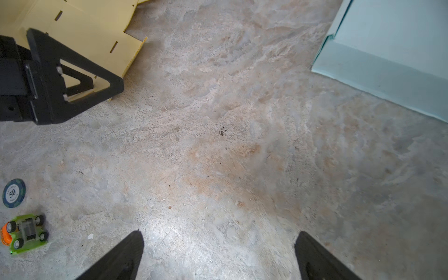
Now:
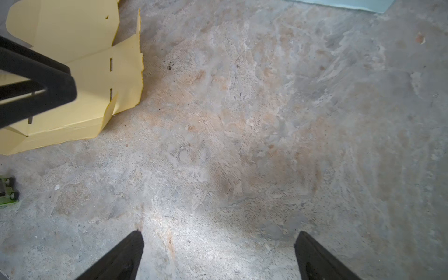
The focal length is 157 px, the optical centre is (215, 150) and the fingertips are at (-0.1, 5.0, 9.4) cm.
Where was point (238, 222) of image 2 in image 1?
out of view
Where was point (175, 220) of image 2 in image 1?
out of view
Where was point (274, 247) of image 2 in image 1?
out of view
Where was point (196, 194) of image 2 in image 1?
[242, 278]
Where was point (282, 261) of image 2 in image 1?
out of view
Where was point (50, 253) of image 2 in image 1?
out of view
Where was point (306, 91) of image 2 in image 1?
[369, 192]
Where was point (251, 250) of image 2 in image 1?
out of view
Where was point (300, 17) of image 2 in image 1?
[368, 110]
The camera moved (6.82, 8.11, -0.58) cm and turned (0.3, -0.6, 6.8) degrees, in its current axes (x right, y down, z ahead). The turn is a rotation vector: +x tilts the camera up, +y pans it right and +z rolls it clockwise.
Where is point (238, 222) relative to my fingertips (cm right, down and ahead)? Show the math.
In image 1: out of view, so can't triangulate
Depth ≈ 16.3 cm
Right of the camera ≈ 2.4 cm
Down from the camera ≈ 6.9 cm
Offset = (right, down, depth) - fingertips = (2.4, 6.9, 16.3) - (-0.1, 5.0, 9.4) = (2.5, 1.9, 6.9) cm
Between the fingers? no
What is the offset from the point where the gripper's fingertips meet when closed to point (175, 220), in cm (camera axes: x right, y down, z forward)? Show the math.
In image 1: out of view, so can't triangulate
Depth ≈ 17.7 cm
Right of the camera ≈ -4.5 cm
Down from the camera ≈ 7.3 cm
Offset = (right, down, depth) - fingertips = (-4.5, 7.3, 17.7) - (-0.1, 5.0, 9.4) = (-4.4, 2.3, 8.3) cm
Between the fingers? no
